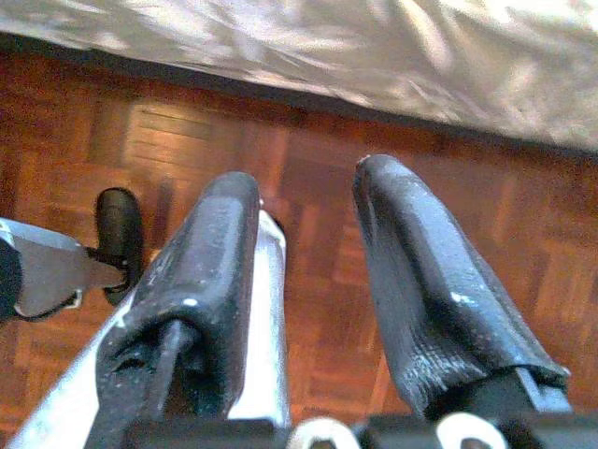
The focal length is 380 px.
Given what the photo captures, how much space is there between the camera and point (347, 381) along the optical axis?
2.428ft

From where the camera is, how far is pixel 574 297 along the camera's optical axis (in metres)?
0.77

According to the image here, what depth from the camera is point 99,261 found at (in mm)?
522

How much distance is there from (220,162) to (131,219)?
178 mm

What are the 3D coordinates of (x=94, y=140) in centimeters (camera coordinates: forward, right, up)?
(63.0, -33.4, 13.4)

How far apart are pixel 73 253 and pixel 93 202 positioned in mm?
247

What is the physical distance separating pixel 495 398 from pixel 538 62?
15.03 inches

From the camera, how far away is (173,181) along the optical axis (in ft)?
2.13

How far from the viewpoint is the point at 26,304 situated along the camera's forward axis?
1.147ft

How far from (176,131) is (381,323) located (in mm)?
625

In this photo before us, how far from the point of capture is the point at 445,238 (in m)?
0.06

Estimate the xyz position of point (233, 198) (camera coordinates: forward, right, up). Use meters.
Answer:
(0.074, -0.012, 0.004)

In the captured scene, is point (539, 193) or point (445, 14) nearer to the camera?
point (445, 14)

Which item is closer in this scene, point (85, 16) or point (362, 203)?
point (362, 203)

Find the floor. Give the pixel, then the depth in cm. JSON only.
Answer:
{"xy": [168, 140], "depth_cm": 63.9}

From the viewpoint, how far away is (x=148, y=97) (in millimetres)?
625

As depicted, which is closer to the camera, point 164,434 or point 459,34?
point 164,434

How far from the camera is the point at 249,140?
65.2cm
